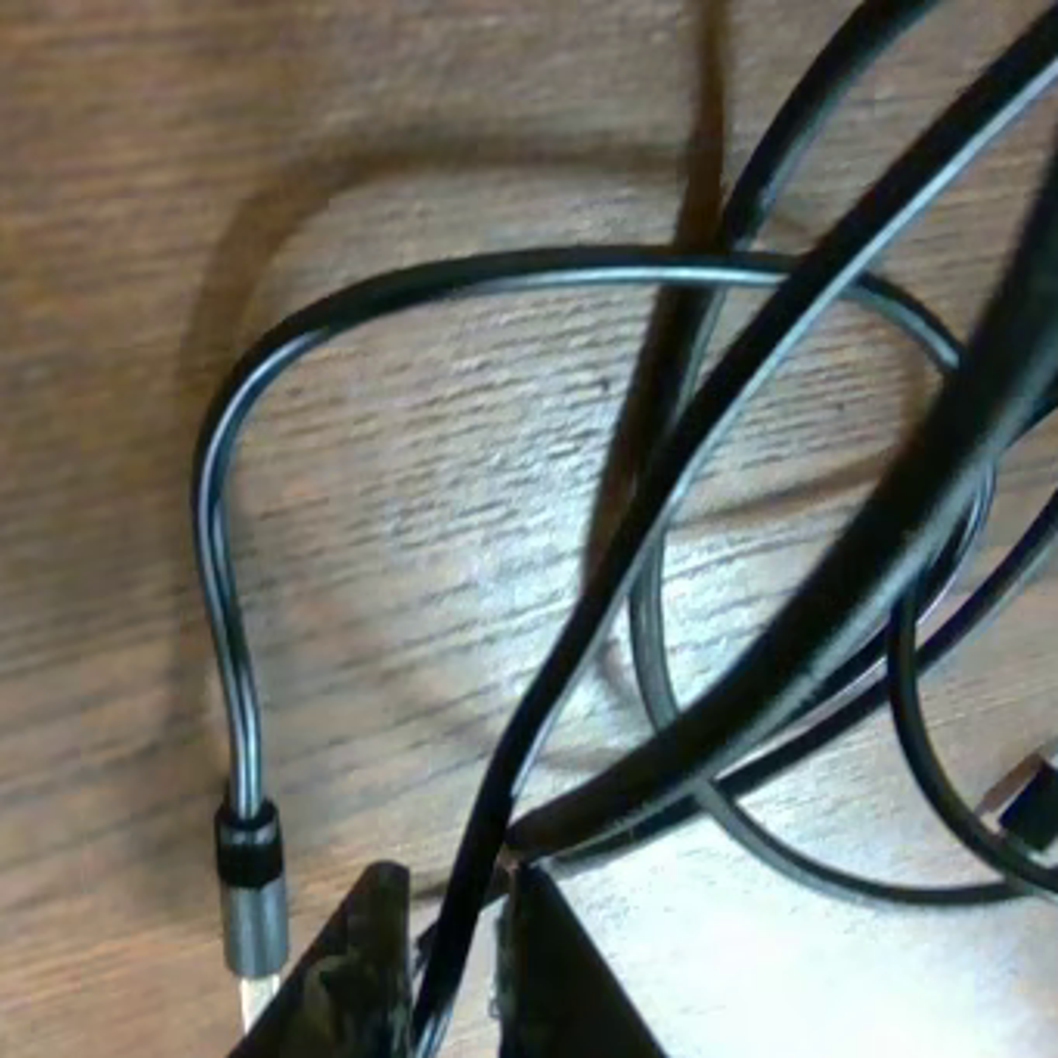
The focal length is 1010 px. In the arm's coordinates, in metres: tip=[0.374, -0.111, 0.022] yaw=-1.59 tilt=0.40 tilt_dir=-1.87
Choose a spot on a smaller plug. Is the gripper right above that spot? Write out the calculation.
Smaller plug: at (1053, 795)
Spot straight below the gripper: (367, 702)
Error right in the image ≈ 0.139 m
Error up in the image ≈ -0.067 m
Image right, in the arm's axes = (cos(yaw), sin(yaw)) = (cos(-1.59), sin(-1.59)) = (-0.019, -1.000)
Image up, in the arm's axes = (-sin(yaw), cos(yaw)) = (1.000, -0.019)
Move = error right × image right + error up × image up = 0.139 × (-0.019, -1.000) + (-0.067) × (1.000, -0.019) = (-0.070, -0.138) m
New position = tip + move = (0.374, -0.111) + (-0.070, -0.138) = (0.304, -0.249) m
Length of the move = √((-0.070)² + (-0.138)²) = 0.155 m
Lined up (within 0.02 m)? 0.155 ≥ 0.02, so no
